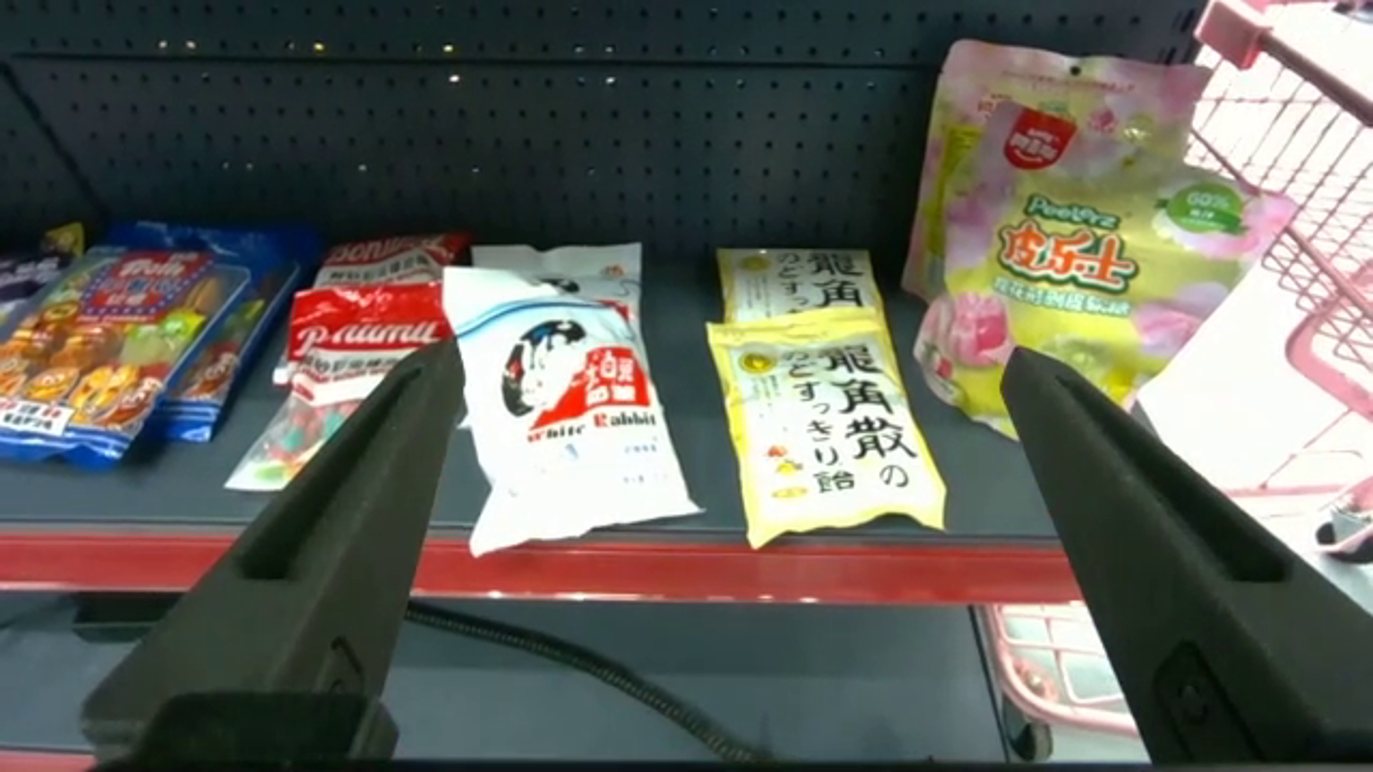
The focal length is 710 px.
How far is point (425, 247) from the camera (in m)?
0.553
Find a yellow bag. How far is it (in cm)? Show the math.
Location: (837, 468)
Edges: (734, 444), (909, 409)
Size in pixels = √((909 − 734)² + (444 − 409)²) = 178 px
Actual size ≈ 11.4 cm
Depth = focal length × actual size / size in pixels = 710 × 11.4 / 178 = 45.5 cm
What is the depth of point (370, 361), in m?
0.461
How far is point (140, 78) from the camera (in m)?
0.503
